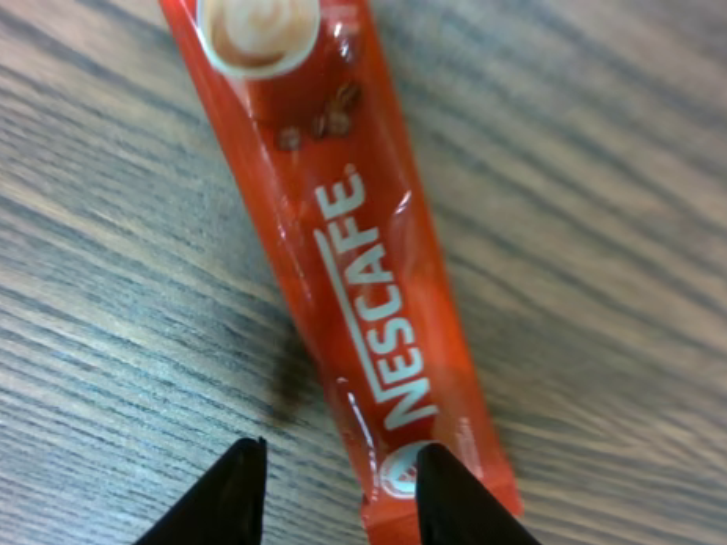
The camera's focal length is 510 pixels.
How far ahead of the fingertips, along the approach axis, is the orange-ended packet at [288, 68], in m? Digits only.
0.011

